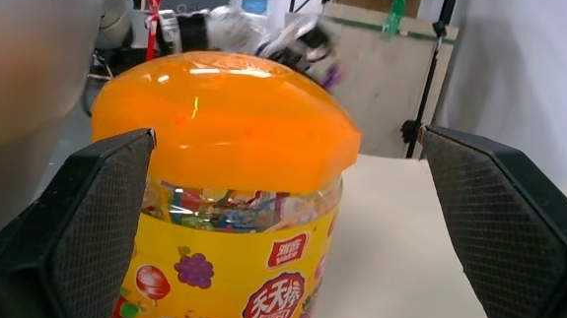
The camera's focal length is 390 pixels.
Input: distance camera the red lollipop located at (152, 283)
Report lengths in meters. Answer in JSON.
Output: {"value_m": 0.171}
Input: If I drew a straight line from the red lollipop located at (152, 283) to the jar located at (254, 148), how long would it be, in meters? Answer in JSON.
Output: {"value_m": 0.078}
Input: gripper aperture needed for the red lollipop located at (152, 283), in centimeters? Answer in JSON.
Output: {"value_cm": 1.7}
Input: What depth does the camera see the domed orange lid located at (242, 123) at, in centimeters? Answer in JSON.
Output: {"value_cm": 16.3}
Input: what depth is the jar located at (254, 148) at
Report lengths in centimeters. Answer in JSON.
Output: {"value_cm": 15.9}
